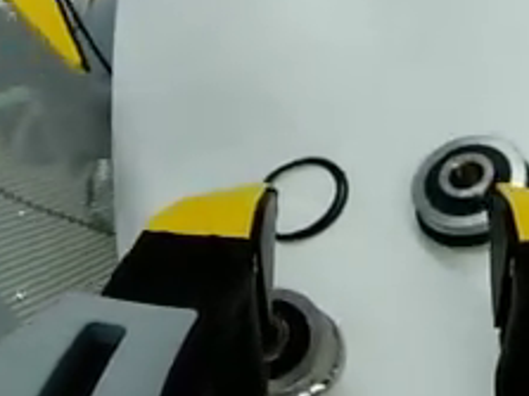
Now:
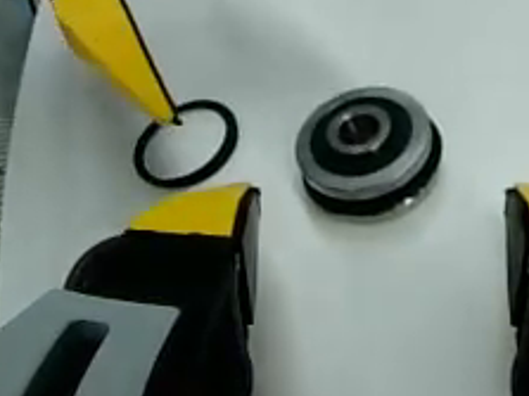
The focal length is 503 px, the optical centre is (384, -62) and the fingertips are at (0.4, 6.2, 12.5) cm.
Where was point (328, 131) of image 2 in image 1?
[440, 177]
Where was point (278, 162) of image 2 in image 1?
[393, 206]
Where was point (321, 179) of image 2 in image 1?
[437, 219]
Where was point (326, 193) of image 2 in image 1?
[445, 232]
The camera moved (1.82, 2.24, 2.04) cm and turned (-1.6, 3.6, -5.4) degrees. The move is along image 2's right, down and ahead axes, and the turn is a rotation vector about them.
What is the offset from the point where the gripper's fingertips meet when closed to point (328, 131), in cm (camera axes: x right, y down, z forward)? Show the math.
Match in image 1: (440, 177)
Lens distortion: too large to triangulate
Depth by eye ≈ 14.4 cm
Right of the camera ≈ -1.7 cm
Down from the camera ≈ 5.9 cm
Offset = (right, down, depth) - fingertips = (-1.7, 5.9, 14.4) - (0.4, 6.2, 12.5) = (-2.1, -0.3, 1.9) cm
Would the fingertips close on that exact spot? no
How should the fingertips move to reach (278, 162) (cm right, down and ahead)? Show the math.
Match in image 1: (393, 206)
Lens distortion: too large to triangulate
Depth by eye ≈ 16.1 cm
Right of the camera ≈ -3.7 cm
Down from the camera ≈ 7.8 cm
Offset = (right, down, depth) - fingertips = (-3.7, 7.8, 16.1) - (0.4, 6.2, 12.5) = (-4.1, 1.6, 3.6) cm
Would the fingertips close on that exact spot? no
